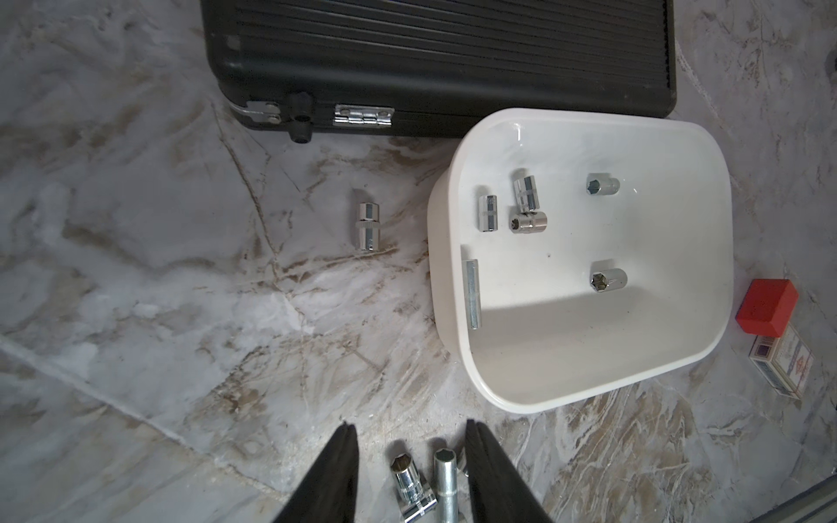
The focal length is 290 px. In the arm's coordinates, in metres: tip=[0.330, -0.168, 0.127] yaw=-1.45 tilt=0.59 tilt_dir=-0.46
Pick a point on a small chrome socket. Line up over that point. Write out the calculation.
Small chrome socket: at (530, 222)
Going straight down, the gripper lands at: (356, 352)
Gap right in the image ≈ 0.135 m
Gap up in the image ≈ 0.088 m
Image right, in the arm's axes = (cos(yaw), sin(yaw)) = (cos(-1.45), sin(-1.45)) = (0.121, -0.993)
Image up, in the arm's axes = (-sin(yaw), cos(yaw)) = (0.993, 0.121)
Move = gap right × image right + gap up × image up = 0.135 × (0.121, -0.993) + 0.088 × (0.993, 0.121) = (0.104, -0.123) m
New position = tip + move = (0.330, -0.168) + (0.104, -0.123) = (0.434, -0.291) m
Distance to move = √(0.104² + (-0.123)²) = 0.161 m
Lined up already (within 0.02 m)? 0.161 ≥ 0.02, so no
